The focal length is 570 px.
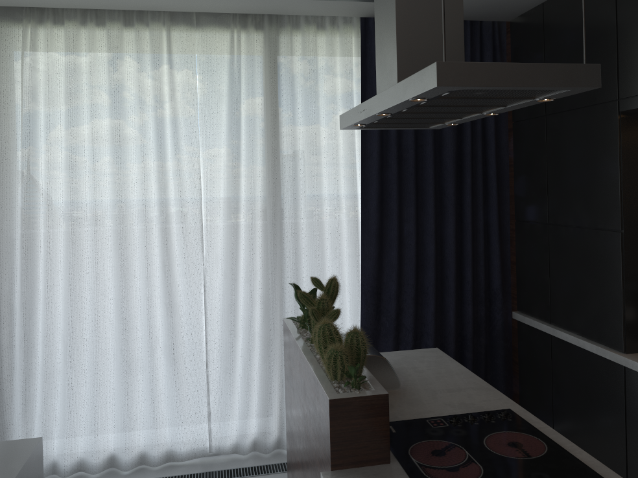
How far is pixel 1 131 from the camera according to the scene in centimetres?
303

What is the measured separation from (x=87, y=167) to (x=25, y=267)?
621mm

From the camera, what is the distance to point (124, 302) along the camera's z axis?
3.20 meters

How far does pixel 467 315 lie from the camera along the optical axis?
3.55 m

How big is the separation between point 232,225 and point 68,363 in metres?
1.15

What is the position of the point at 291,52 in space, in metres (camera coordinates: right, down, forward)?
(-0.16, -1.10, 3.28)

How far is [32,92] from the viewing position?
9.89 ft

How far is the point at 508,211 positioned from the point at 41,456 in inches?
111

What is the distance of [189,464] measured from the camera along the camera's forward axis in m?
3.39

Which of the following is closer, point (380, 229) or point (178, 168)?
point (178, 168)

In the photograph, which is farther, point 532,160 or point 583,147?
point 532,160

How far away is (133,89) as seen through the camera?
125 inches

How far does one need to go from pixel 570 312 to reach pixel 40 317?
285 centimetres

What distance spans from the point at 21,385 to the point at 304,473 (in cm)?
181

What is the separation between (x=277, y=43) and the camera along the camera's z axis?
3.25m

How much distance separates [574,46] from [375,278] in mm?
1661

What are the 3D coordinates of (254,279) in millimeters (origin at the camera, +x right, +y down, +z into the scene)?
(-375, 233, 3367)

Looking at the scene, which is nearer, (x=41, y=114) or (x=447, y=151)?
(x=41, y=114)

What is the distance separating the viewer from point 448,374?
246 centimetres

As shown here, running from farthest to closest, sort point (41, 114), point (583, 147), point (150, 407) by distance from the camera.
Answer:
point (150, 407) > point (41, 114) > point (583, 147)

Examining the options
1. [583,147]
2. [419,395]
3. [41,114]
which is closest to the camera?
[419,395]

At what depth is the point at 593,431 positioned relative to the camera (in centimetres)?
293

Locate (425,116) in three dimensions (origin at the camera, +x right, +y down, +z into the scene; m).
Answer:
(0.38, -0.43, 1.99)
